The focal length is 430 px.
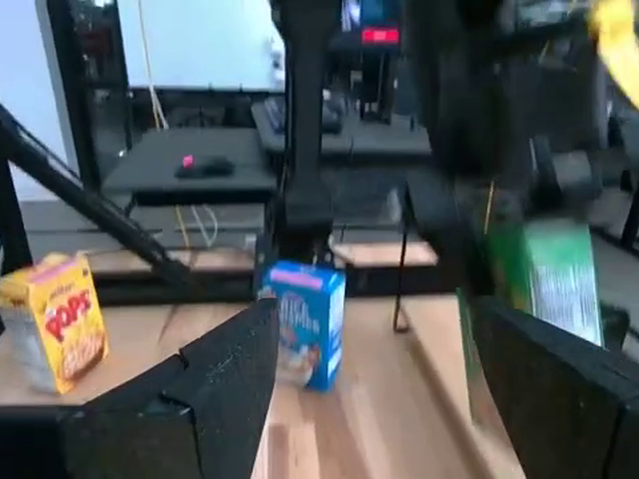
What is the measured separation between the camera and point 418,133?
3.597ft

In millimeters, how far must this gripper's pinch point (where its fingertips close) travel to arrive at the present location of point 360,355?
418

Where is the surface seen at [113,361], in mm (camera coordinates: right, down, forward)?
(-231, 137, 492)

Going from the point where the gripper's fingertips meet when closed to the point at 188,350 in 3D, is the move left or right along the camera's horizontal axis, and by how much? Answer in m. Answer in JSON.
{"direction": "left", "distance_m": 0.038}

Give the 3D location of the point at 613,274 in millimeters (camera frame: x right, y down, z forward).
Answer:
(1800, 216, 2528)

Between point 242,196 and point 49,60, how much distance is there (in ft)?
8.895

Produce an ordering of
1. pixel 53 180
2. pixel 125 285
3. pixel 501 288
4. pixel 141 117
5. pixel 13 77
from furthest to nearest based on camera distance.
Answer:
pixel 141 117 → pixel 13 77 → pixel 125 285 → pixel 53 180 → pixel 501 288

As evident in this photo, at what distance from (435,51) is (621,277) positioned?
2.896 m

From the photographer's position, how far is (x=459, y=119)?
22.2 cm

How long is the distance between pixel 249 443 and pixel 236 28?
3.114 meters

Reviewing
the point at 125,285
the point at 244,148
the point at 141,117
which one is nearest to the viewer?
the point at 125,285

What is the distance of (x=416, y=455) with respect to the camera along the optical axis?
0.380 metres

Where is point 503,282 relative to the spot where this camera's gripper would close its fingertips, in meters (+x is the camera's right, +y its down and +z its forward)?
(0.083, 0.005, 0.117)

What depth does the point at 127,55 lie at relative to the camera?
2.868m

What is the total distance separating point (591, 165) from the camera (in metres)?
0.205

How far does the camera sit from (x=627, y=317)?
0.547m

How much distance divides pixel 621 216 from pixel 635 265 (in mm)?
835

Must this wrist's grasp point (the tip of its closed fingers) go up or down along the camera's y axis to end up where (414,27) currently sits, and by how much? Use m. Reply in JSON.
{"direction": "up", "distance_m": 0.133}

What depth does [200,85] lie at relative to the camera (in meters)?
2.957

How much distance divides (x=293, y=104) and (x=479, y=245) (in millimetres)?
347

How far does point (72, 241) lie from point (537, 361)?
295.4cm

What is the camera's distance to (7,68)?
264.6 centimetres

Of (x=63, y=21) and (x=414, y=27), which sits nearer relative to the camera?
(x=414, y=27)

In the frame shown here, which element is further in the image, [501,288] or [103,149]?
[103,149]

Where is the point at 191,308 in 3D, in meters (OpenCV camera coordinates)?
(-0.174, 0.093, 0.593)

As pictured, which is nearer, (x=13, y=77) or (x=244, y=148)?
(x=244, y=148)

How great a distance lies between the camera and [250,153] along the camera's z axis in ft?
3.674
